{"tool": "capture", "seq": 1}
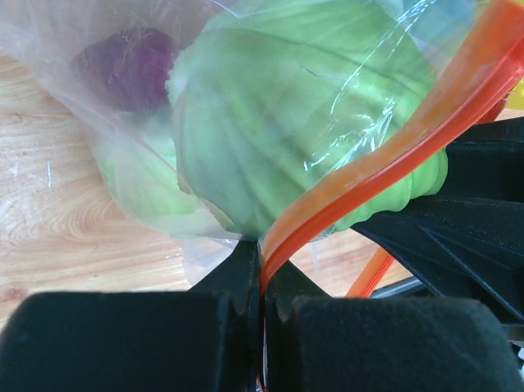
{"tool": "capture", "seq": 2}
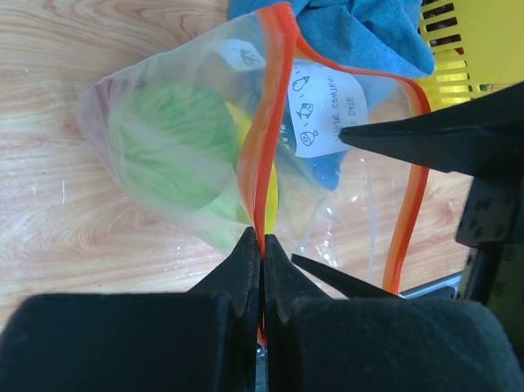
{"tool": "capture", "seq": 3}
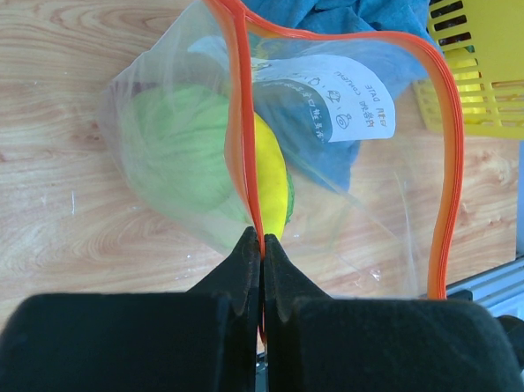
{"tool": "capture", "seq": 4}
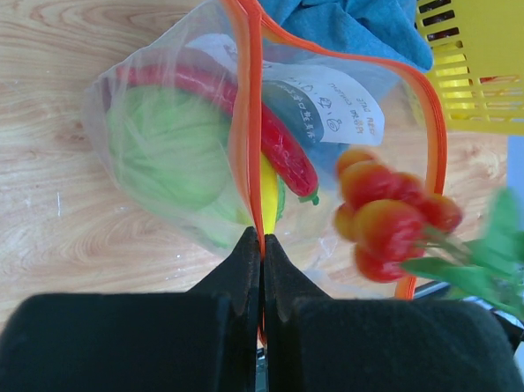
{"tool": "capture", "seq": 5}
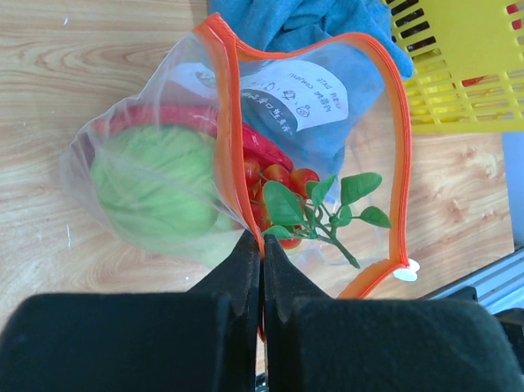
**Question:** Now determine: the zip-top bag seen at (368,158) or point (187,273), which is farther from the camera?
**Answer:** zip-top bag seen at (368,158)

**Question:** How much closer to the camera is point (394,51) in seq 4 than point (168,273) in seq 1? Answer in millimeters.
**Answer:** 58

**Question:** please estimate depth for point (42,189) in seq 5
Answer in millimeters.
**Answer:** 312

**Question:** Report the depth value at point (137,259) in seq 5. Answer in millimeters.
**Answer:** 349

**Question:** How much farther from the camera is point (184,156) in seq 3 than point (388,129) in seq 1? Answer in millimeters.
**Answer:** 117

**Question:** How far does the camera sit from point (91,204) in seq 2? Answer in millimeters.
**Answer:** 327

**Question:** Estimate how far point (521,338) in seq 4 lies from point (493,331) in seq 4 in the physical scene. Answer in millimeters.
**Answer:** 511

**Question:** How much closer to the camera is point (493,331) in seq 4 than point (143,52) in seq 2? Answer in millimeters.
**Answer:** 297

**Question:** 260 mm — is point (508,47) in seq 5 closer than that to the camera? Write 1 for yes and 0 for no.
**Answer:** 0

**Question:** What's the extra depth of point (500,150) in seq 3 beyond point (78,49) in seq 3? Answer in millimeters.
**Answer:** 292

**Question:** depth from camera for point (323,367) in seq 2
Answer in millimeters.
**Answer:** 30

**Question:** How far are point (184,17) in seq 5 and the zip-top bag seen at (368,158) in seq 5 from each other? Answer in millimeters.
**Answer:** 297

